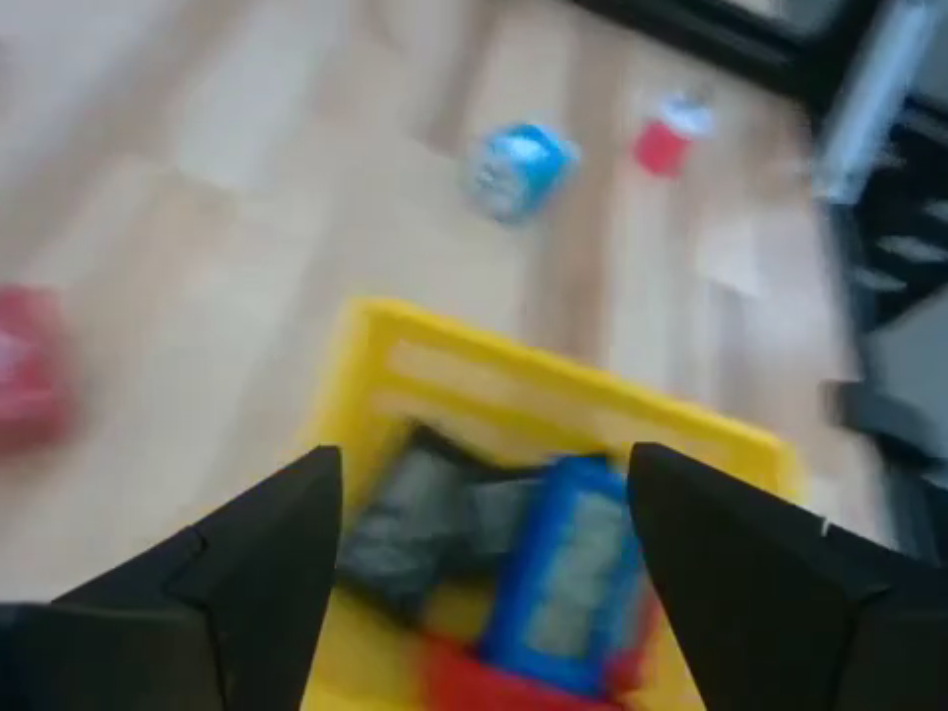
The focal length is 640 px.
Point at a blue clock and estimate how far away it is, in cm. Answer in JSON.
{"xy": [570, 585], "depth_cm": 18.5}
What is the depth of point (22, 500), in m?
0.20
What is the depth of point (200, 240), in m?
0.26
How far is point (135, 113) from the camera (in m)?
0.29
